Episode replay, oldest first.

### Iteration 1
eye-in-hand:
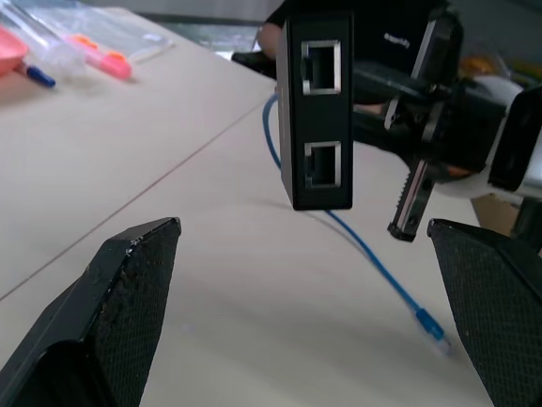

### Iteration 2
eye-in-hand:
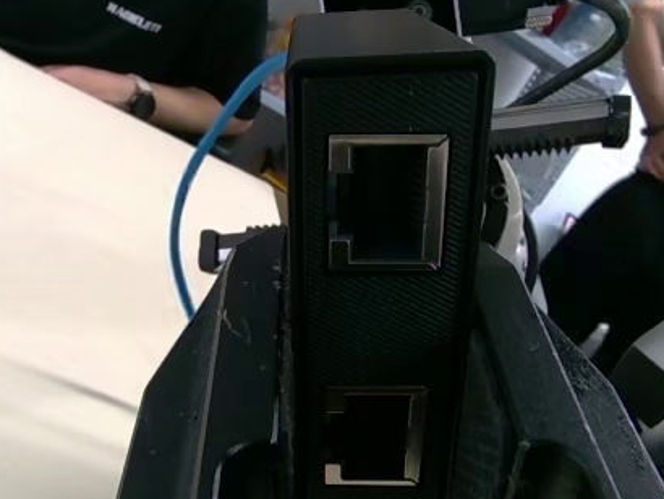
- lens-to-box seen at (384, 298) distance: 2.8 inches.
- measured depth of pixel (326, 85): 2.6 inches.
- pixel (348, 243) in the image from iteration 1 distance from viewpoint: 13.9 inches.
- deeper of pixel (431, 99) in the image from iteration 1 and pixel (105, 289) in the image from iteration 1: Pixel (431, 99) in the image from iteration 1.
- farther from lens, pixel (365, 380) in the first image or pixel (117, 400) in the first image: Pixel (365, 380) in the first image.
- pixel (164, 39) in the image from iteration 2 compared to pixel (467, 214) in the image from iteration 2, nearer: Pixel (467, 214) in the image from iteration 2.
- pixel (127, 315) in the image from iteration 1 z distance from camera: 2.6 inches.
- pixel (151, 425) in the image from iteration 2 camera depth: 2.4 inches.
